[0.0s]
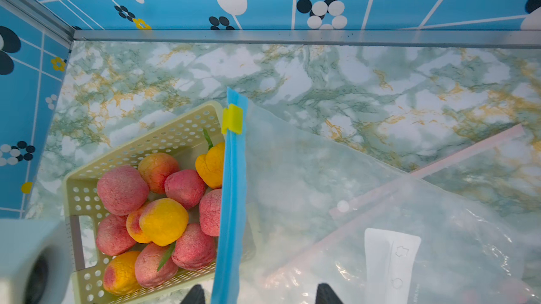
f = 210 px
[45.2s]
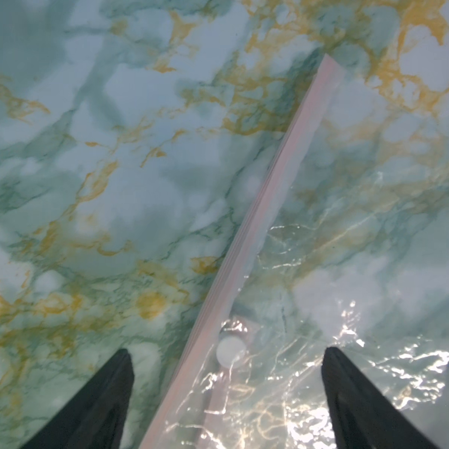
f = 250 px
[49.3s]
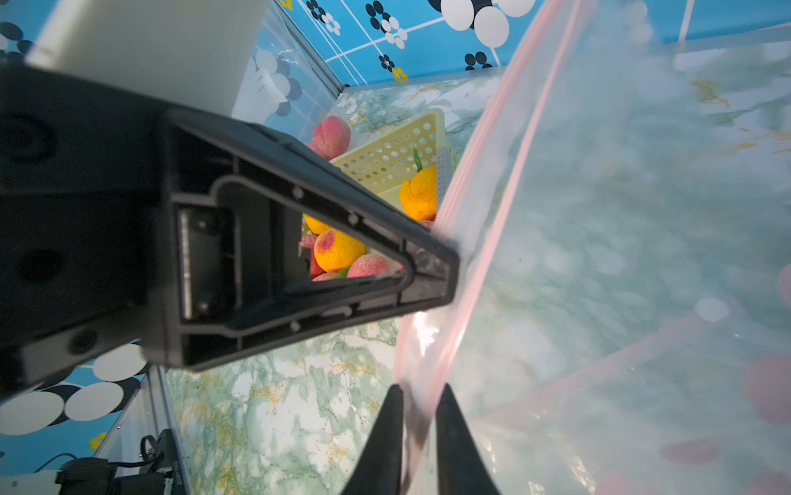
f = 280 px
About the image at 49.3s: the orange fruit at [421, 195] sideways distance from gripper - Right by 1.0 cm.
